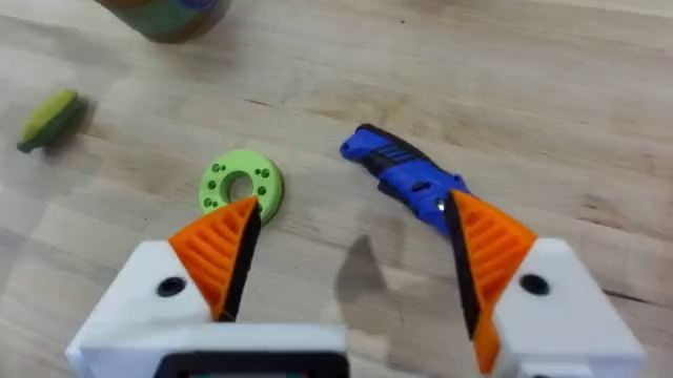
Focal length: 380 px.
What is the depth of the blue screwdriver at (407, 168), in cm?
36.6
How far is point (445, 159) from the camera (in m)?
0.40
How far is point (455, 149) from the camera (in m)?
0.40
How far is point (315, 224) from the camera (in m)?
0.41
